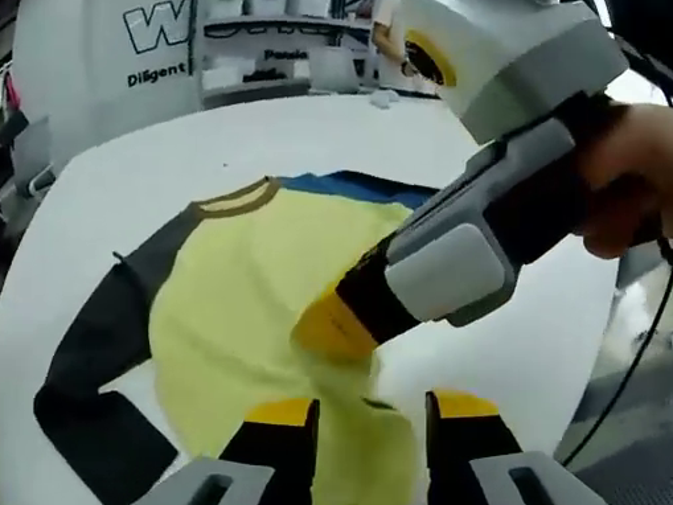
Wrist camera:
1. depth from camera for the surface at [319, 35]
Measured from the camera, the surface at [319, 35] is 227.0 cm away.
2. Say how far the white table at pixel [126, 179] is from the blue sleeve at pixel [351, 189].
Measured in 3D, the distance from the white table at pixel [126, 179] to the blue sleeve at pixel [351, 189] is 44.4 cm.
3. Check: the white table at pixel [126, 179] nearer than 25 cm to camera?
no
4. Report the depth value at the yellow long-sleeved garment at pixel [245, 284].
Looking through the camera, the yellow long-sleeved garment at pixel [245, 284] is about 25.0 cm away.
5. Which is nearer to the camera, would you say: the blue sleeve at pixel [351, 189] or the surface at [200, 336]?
Depth-wise, of the blue sleeve at pixel [351, 189] and the surface at [200, 336], the nearer is the surface at [200, 336].
